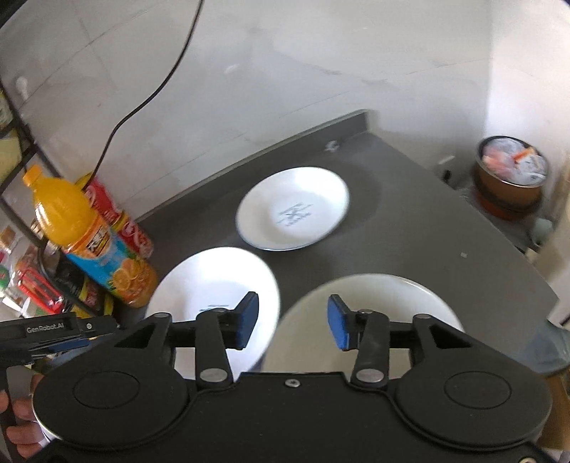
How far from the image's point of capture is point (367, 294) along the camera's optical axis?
20.6 cm

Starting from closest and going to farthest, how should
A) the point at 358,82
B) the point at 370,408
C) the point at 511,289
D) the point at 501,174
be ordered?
the point at 370,408 < the point at 511,289 < the point at 358,82 < the point at 501,174

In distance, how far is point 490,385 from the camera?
0.042m

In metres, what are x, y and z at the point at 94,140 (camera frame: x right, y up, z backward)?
(-0.342, 0.162, -0.343)

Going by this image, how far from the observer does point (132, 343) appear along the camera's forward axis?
0.228ft

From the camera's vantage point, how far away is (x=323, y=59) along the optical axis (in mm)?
414

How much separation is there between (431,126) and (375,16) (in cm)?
36.0

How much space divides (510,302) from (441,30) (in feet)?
2.034

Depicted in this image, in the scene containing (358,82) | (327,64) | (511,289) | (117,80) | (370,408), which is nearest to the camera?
(370,408)

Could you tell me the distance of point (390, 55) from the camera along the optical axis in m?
0.444

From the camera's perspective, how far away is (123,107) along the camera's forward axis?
0.334 metres

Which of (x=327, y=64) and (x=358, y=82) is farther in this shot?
(x=358, y=82)

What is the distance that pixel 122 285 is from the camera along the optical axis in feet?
1.121

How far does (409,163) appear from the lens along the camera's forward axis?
43.8 centimetres

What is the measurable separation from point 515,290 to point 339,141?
431 millimetres

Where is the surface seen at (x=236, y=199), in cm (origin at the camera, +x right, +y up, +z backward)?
(-10.7, 6.8, -49.9)

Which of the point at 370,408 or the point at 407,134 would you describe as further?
the point at 407,134

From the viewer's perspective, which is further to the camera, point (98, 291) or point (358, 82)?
point (358, 82)

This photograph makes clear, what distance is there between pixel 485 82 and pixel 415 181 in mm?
601

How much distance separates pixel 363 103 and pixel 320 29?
0.638ft

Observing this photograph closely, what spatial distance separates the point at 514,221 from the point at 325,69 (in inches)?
24.62

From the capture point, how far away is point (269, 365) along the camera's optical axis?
190mm

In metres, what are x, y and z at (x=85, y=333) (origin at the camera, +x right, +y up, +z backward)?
(-0.180, -0.087, -0.167)
